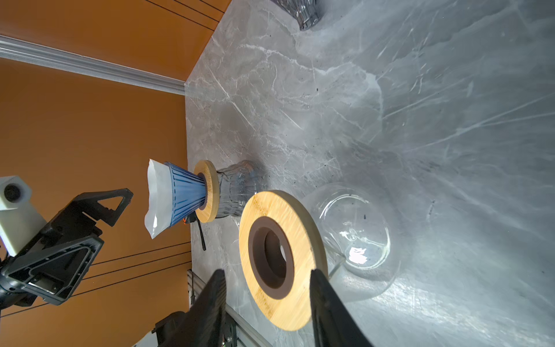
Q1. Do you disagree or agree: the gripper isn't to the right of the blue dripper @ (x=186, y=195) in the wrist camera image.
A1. Disagree.

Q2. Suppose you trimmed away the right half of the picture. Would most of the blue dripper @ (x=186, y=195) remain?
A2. Yes.

